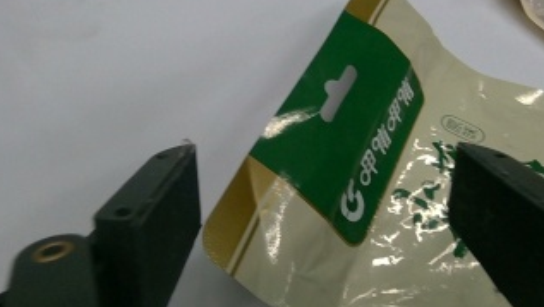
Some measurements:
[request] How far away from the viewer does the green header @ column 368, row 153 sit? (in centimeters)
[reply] It's 12.6 cm away.
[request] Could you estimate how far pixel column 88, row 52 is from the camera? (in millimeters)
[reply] 163 mm from the camera.
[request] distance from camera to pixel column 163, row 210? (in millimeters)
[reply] 73 mm, roughly.
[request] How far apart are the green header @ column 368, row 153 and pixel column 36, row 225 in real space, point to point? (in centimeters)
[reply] Roughly 11.3 cm in a straight line.
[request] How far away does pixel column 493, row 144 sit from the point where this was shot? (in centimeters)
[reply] Estimated at 14.4 cm.
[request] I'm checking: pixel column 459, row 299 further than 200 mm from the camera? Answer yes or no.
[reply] no
